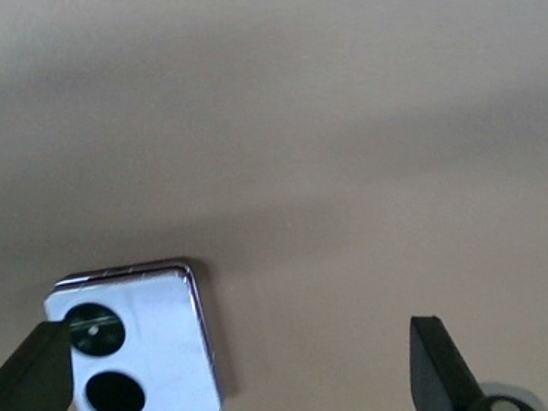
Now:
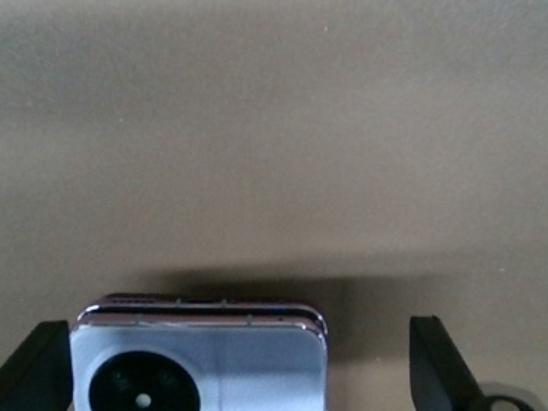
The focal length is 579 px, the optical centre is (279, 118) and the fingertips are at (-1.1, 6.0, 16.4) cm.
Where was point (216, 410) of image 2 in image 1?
[134, 327]
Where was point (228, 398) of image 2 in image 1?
[139, 319]
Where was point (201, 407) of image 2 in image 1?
[125, 327]
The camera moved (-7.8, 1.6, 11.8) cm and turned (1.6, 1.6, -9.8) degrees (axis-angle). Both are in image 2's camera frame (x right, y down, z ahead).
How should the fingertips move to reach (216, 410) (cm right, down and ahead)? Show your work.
Match in image 1: (134, 327)
Lens distortion: small
Corrected for the turn = (134, 327) rotated by (-1.6, -1.6, 9.8) degrees = (80, 317)
Disparity in x = 80 - 216 = -136 px
Pixels from centre = 80 - 279 = -199 px
Depth = (focal length · move right - pixels from centre · move ahead) / disparity = (579 · (-7.8) - (-199) · 11.8) / (-136) = (-4516.2 - (-2348.2)) / (-136) = -2168 / (-136) = 15.9 cm
Right of the camera = (x - centre x) · depth / focal length = (216 - 279) · 15.9 / 579 = -1.7 cm
Down from the camera = (y - centre y) · depth / focal length = (410 - 118) · 15.9 / 579 = 8.0 cm
Offset = (right, down, depth) - fingertips = (-1.7, 8.0, 15.9) - (-1.1, 6.0, 16.4) = (-0.6, 2.0, -0.5) cm
Between the fingers? no
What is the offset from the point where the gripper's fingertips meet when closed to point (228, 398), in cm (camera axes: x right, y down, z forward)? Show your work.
Match in image 1: (139, 319)
Lens distortion: small
Corrected for the turn = (139, 319) rotated by (-1.6, -1.6, 9.8) degrees = (86, 310)
Disparity in x = 86 - 228 = -142 px
Pixels from centre = 86 - 279 = -193 px
Depth = (focal length · move right - pixels from centre · move ahead) / disparity = (579 · (-7.8) - (-193) · 11.8) / (-142) = (-4516.2 - (-2277.4)) / (-142) = -2238.8 / (-142) = 15.8 cm
Right of the camera = (x - centre x) · depth / focal length = (228 - 279) · 15.8 / 579 = -1.4 cm
Down from the camera = (y - centre y) · depth / focal length = (398 - 118) · 15.8 / 579 = 7.6 cm
Offset = (right, down, depth) - fingertips = (-1.4, 7.6, 15.8) - (-1.1, 6.0, 16.4) = (-0.3, 1.6, -0.6) cm
Between the fingers? maybe
